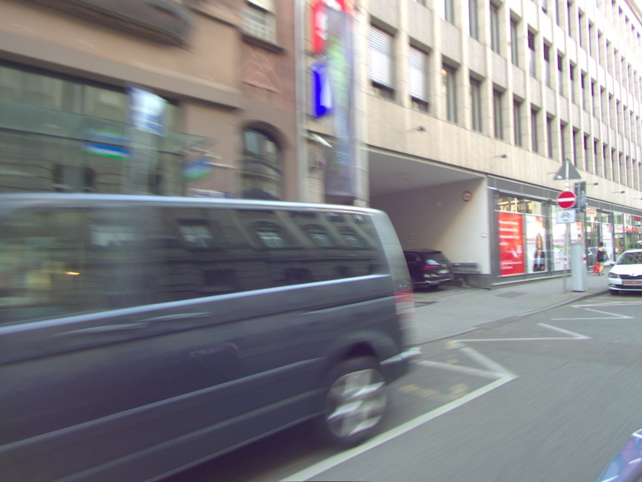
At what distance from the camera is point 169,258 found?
7.98 feet

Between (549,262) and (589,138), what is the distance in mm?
9536

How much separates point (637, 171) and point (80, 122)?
35390 millimetres

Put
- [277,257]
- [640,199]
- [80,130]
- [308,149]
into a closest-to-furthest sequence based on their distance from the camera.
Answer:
[277,257] → [80,130] → [308,149] → [640,199]

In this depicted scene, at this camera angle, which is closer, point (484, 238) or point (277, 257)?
point (277, 257)

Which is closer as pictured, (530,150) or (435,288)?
(435,288)

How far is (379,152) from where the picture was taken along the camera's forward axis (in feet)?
35.7

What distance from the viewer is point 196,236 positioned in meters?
2.53

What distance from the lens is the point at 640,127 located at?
3008 centimetres

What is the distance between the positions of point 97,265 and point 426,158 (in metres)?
11.1

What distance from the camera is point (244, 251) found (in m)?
2.79

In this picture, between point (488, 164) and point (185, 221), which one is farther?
point (488, 164)

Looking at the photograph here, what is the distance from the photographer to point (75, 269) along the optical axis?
207cm

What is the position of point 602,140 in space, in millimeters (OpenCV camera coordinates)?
(16767, -5750, 23429)

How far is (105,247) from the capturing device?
217 cm

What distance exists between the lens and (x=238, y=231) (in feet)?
9.08

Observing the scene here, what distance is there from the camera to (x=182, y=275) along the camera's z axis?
248 centimetres

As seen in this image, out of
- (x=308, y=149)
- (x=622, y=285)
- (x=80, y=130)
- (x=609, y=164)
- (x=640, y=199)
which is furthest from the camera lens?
(x=640, y=199)

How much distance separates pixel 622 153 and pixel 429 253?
21.9 m

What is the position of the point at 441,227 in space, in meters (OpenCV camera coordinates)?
(4.86, -0.54, 15.99)

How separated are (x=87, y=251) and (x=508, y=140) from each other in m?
16.6

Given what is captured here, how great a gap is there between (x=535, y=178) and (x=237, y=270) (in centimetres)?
1750

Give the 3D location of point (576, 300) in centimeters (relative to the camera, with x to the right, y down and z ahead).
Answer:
(760, 171, 1179)
